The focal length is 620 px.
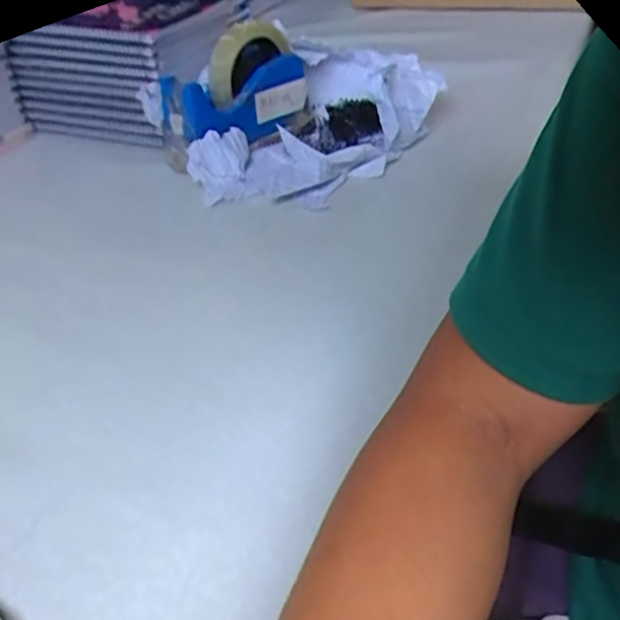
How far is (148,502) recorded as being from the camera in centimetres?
32.6

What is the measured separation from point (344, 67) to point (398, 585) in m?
0.606

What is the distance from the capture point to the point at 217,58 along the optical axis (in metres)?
0.596

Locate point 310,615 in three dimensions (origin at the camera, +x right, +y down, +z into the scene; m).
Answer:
(0.000, 0.113, 0.229)

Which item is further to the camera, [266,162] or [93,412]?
[266,162]

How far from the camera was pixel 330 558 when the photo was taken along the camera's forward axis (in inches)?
9.60

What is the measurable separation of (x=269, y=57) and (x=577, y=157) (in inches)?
17.94

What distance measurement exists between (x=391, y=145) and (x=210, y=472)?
39.8 cm

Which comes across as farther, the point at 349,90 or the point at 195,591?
the point at 349,90

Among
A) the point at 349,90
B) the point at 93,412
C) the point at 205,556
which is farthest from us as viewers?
the point at 349,90

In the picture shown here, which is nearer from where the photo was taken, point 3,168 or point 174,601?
point 174,601

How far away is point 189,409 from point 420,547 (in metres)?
0.192

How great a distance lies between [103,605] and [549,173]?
27.0cm

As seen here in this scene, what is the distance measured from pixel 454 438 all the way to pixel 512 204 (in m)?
0.103

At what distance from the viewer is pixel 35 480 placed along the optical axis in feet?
1.104

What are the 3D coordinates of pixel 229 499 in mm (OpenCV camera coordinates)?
(-42, 98, 322)

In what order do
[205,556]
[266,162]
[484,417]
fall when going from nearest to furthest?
[484,417] → [205,556] → [266,162]

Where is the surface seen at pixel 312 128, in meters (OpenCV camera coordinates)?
(0.003, -0.194, 0.664)

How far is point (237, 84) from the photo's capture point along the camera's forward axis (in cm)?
60.7

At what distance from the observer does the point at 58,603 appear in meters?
0.281

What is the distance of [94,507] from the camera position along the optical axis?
1.065 ft

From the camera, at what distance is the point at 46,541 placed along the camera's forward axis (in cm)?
30.5

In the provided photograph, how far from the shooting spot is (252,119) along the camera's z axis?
24.56 inches
